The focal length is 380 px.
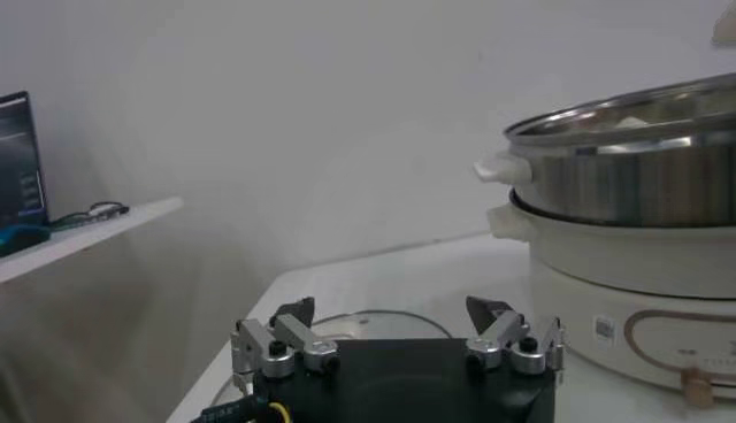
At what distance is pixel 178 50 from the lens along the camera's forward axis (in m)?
0.707

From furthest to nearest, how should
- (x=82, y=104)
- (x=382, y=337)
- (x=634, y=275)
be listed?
(x=82, y=104) > (x=382, y=337) > (x=634, y=275)

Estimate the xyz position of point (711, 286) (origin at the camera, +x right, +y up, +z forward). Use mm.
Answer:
(232, -49, 256)

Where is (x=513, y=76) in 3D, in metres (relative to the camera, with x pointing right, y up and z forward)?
(0.250, 0.245, 0.664)

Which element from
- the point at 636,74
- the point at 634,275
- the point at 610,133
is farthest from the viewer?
the point at 636,74

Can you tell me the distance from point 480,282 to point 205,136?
583 mm

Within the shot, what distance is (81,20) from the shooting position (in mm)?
709

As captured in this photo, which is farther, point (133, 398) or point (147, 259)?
point (133, 398)

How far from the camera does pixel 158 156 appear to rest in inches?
30.10

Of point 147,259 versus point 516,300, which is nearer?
point 516,300

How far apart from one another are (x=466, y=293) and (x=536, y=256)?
17.2cm

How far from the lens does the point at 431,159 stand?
716 millimetres

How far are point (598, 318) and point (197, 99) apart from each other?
0.740m

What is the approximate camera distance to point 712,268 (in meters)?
0.251

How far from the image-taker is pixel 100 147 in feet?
2.529

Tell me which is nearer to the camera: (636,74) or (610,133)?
(610,133)

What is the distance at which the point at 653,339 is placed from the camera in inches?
11.34

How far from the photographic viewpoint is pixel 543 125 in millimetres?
444

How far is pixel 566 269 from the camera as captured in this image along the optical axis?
1.111 feet

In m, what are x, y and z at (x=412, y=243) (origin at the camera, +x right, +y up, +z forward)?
(0.081, -0.056, 0.759)

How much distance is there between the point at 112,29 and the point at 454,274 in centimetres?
77.5

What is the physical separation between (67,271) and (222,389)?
65.7 centimetres

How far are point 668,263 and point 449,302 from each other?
294mm
